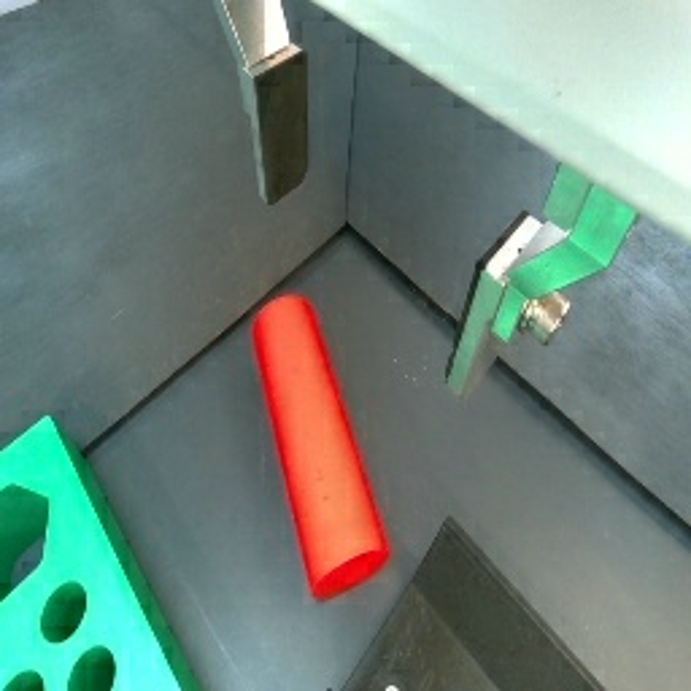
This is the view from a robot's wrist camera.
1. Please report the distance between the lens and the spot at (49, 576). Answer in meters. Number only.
0.220
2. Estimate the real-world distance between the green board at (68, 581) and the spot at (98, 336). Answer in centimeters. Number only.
13.2
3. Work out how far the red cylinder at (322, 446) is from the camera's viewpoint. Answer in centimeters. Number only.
25.9
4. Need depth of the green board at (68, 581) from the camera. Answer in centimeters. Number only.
22.0
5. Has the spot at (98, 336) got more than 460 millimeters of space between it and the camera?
No
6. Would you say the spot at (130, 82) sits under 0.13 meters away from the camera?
No
